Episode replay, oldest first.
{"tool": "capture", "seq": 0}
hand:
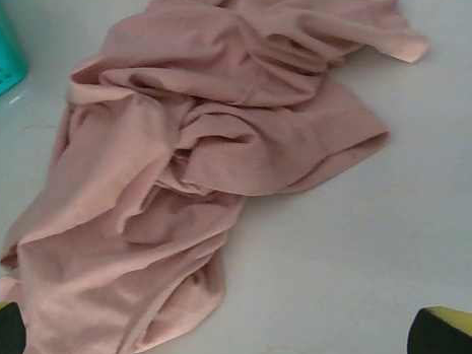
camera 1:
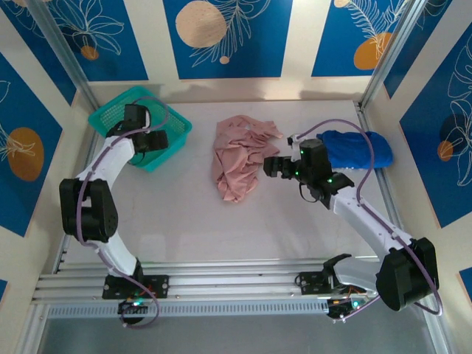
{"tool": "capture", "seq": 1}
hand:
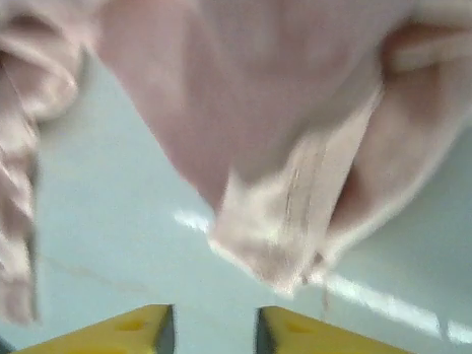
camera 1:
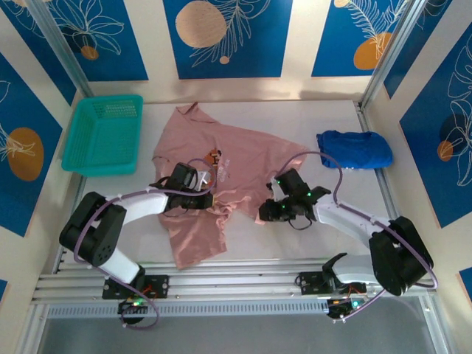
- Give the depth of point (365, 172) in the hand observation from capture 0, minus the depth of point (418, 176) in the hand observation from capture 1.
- 7.1 in
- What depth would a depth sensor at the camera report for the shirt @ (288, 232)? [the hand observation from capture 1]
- 4.9 in
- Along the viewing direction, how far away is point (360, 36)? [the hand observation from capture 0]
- 11.7 in
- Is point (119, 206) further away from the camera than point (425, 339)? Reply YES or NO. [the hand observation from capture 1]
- YES
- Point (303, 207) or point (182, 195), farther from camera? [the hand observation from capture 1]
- Point (182, 195)
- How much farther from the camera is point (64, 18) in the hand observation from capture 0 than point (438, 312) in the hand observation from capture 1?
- 13.5 in
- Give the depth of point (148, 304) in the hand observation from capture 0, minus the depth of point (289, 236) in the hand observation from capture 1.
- 4.7 in
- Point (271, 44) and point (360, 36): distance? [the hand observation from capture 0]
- 2.6 in
